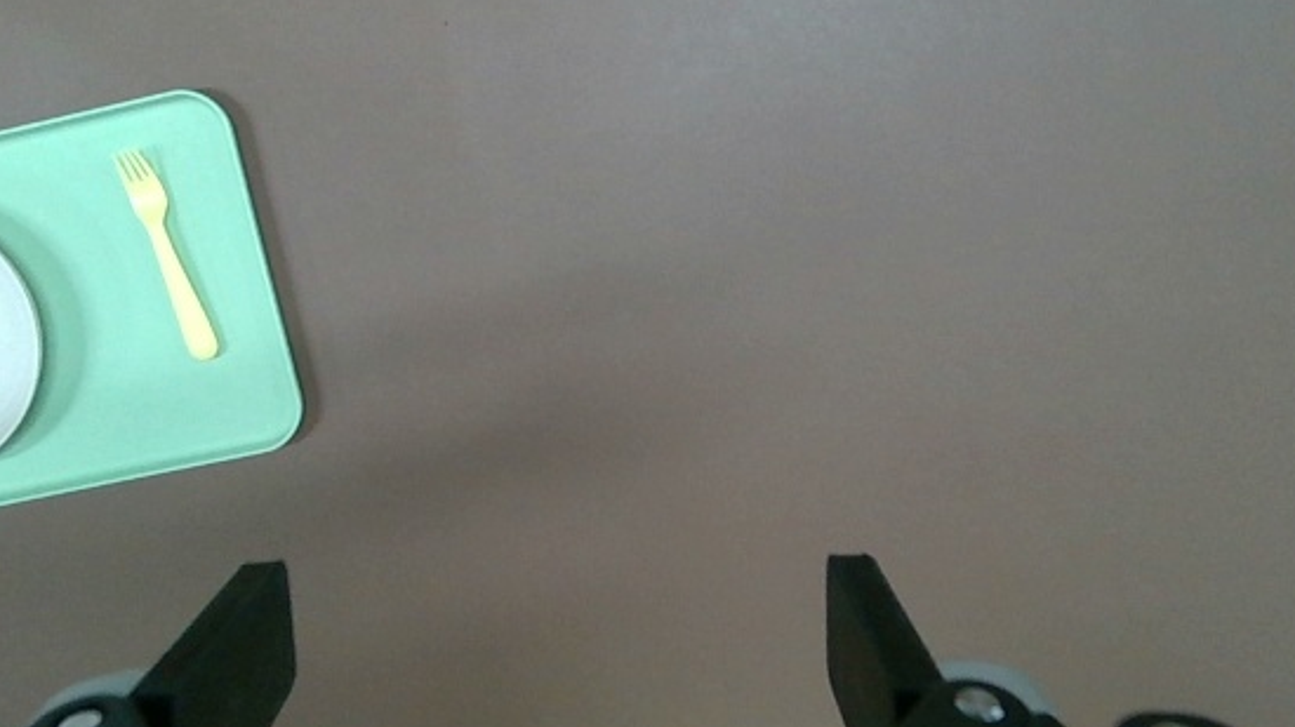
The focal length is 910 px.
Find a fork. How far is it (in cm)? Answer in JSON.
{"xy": [140, 182], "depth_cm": 64.6}
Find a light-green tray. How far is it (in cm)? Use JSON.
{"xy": [125, 410], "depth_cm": 66.5}
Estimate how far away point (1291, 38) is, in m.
0.60
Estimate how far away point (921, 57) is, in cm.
61.6
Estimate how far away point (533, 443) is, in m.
0.66
